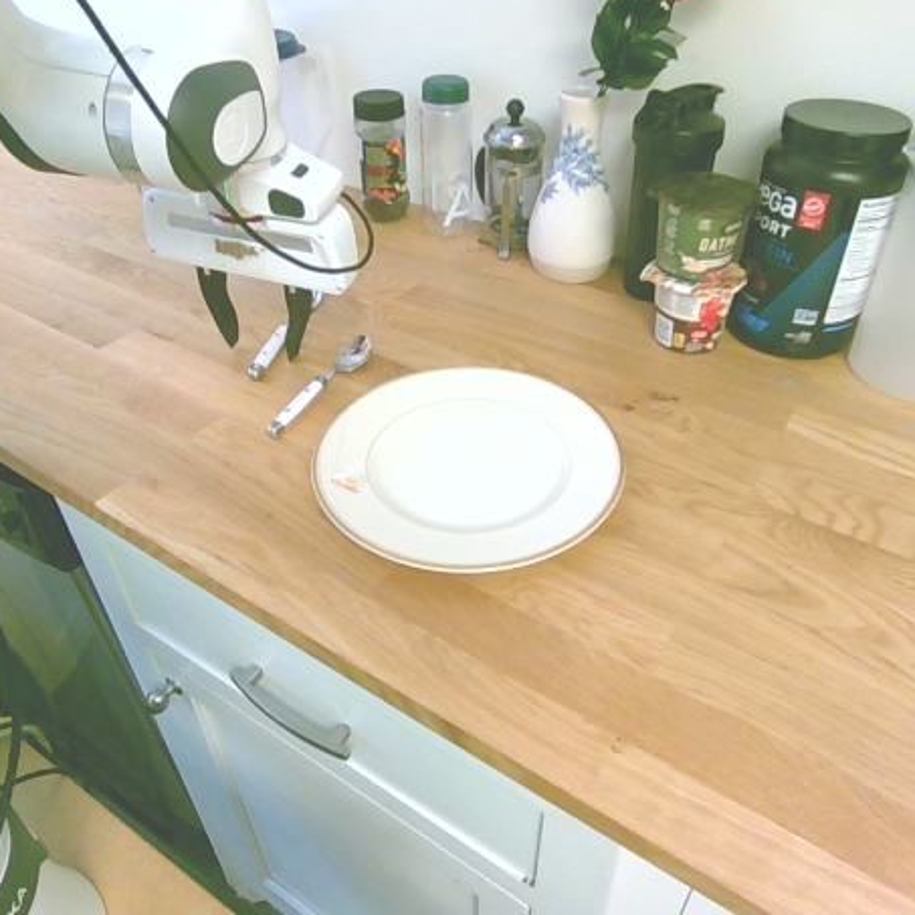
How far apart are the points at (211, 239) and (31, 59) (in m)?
0.211
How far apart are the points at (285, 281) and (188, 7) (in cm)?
23.9
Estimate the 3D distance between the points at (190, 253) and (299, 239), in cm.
11.8
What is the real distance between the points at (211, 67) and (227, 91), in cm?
1.9
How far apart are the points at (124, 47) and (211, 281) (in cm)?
25.2
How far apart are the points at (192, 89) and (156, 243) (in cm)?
24.7
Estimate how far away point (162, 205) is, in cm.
71.0
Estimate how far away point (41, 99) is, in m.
0.535
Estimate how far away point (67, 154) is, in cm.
55.4
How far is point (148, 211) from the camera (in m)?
0.719
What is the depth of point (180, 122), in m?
0.524
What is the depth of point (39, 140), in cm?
55.1
